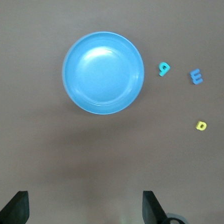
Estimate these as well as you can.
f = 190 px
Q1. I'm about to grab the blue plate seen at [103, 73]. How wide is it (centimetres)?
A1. 19.9 cm.

